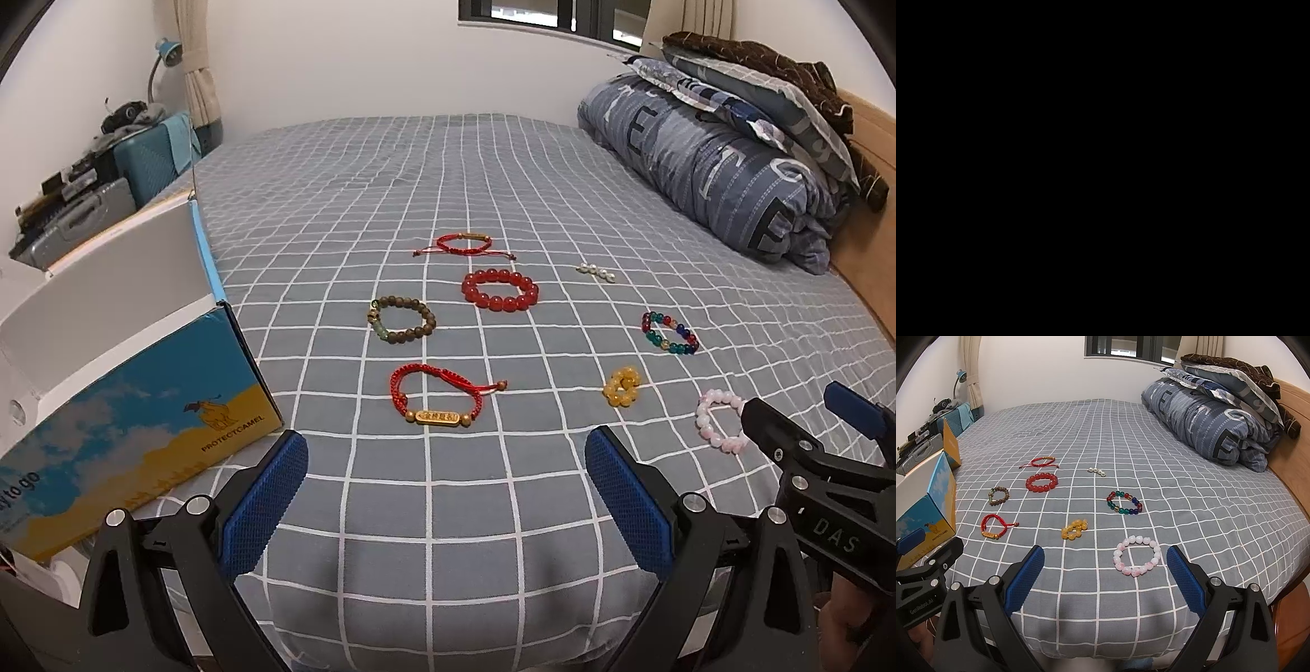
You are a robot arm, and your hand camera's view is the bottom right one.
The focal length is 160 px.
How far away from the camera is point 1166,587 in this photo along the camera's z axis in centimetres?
18.0

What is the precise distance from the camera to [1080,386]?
947mm

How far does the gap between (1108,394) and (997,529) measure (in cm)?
119.0

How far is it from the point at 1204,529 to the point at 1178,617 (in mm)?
173

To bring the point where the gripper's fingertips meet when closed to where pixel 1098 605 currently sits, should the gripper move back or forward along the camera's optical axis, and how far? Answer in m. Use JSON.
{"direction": "forward", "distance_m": 0.032}

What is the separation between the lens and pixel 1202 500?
0.312 metres

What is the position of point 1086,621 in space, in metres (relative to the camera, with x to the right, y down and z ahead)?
(-0.024, 0.135, 0.145)

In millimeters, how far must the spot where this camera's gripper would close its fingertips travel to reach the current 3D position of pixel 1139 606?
100

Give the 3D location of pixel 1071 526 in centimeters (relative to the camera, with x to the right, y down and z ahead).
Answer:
(-5.8, 3.7, 25.2)

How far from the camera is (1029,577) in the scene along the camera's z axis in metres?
0.082

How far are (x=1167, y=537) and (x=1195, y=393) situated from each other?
0.693 m

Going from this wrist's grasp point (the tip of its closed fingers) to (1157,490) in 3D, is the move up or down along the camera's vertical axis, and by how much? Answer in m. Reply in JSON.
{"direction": "up", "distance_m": 0.067}

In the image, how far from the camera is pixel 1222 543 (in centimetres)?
22.7

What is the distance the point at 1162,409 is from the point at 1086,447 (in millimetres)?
536

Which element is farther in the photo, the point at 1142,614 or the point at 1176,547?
the point at 1142,614

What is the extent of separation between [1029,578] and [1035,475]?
0.314m

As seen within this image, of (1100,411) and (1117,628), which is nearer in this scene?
(1117,628)

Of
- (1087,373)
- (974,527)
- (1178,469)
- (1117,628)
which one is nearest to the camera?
(1117,628)

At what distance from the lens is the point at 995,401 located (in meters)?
0.912

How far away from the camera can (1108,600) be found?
167mm

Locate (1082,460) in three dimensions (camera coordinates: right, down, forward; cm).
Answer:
(-7.0, -12.2, 42.6)

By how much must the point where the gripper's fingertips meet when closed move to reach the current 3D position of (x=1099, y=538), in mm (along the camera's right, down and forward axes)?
(-14, 17, 114)

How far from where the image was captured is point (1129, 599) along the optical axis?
16.8 cm

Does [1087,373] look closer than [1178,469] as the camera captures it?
No

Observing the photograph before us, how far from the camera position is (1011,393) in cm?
89.6

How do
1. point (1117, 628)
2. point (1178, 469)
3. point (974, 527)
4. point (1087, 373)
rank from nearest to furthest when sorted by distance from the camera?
point (1117, 628)
point (974, 527)
point (1178, 469)
point (1087, 373)

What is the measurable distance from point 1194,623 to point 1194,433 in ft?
2.013
